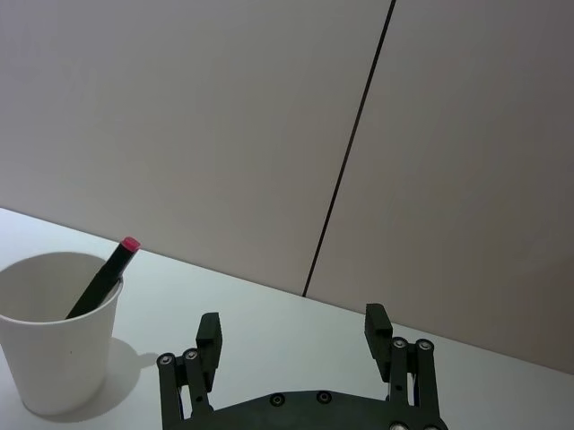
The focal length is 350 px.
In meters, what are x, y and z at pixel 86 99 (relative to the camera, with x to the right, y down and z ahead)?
(-0.245, -0.143, 0.433)

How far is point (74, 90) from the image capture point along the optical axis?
431mm

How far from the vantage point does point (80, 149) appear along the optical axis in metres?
0.464

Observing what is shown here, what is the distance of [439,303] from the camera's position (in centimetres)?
44.2

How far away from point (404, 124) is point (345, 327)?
25.5 centimetres

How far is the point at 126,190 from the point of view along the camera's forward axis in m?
0.476

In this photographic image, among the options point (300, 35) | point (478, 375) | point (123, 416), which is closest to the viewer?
point (123, 416)

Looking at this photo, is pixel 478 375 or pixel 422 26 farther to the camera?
pixel 478 375

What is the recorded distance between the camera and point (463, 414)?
373mm

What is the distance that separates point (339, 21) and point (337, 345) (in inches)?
13.95

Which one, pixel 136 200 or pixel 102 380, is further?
pixel 136 200

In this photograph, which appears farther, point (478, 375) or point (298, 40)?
point (478, 375)

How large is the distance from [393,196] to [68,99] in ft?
1.358

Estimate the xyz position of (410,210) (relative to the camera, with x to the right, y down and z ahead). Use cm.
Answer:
(14.3, -0.5, 40.2)

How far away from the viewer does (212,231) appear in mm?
473

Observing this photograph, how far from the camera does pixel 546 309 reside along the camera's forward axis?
0.411 m

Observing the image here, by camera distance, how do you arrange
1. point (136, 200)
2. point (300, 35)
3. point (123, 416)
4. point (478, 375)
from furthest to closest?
point (136, 200)
point (478, 375)
point (300, 35)
point (123, 416)

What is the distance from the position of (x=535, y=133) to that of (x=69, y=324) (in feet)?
1.413

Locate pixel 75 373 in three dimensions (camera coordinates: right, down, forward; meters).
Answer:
(-0.157, 0.118, 0.262)

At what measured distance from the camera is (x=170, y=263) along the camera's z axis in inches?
19.52

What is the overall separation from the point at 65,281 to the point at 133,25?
0.923 ft

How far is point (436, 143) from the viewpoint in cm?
36.7

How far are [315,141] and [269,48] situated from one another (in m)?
0.107
